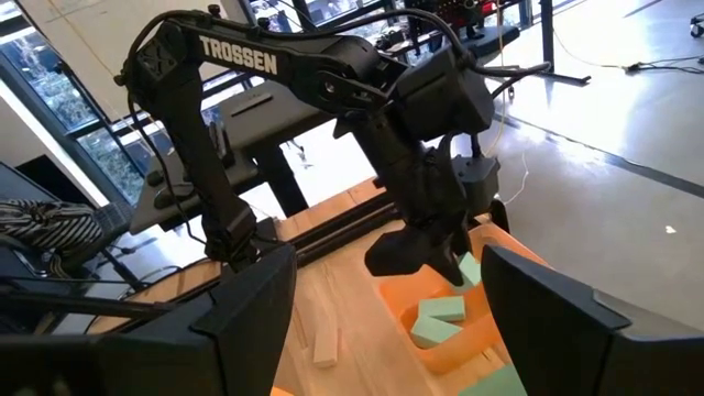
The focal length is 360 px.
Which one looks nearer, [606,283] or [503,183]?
[606,283]

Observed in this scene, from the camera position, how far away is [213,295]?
0.240 feet

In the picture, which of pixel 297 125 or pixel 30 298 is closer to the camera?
pixel 30 298

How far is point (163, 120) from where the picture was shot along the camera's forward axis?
454mm

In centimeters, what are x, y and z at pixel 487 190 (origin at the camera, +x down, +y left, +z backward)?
(-0.8, -13.7, -38.1)

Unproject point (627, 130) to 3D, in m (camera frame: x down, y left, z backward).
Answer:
(-0.414, -1.626, -2.143)

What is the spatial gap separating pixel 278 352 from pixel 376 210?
2.078 feet

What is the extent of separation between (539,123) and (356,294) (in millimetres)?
2454

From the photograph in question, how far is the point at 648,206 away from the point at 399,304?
1.697 metres

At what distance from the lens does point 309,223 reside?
2.541 ft

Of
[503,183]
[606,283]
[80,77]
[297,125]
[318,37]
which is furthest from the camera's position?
[80,77]

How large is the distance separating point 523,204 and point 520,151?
56.8 cm

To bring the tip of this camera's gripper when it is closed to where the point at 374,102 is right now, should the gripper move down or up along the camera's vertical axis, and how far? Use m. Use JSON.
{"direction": "up", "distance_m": 0.107}

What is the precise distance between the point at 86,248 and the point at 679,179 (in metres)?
2.793

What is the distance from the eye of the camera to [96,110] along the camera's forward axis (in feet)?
8.443

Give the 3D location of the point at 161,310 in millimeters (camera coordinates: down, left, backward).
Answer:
(194, 343, -613)

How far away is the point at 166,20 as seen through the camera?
39.4cm

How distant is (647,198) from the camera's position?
5.474 ft

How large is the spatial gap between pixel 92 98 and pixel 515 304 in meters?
3.159

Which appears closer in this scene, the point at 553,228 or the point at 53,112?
the point at 553,228

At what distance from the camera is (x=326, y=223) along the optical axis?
2.400 feet

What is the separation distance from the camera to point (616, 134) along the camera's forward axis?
214.0cm

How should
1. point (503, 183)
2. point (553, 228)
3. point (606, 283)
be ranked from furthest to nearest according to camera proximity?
point (503, 183), point (553, 228), point (606, 283)

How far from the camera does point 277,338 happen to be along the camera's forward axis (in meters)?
0.089

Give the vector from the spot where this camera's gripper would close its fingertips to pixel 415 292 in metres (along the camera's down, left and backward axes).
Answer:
(0.117, -0.070, -0.407)

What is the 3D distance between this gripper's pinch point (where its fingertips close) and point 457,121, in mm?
246

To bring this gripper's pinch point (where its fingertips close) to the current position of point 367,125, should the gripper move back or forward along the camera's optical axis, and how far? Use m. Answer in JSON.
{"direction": "forward", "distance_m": 0.233}
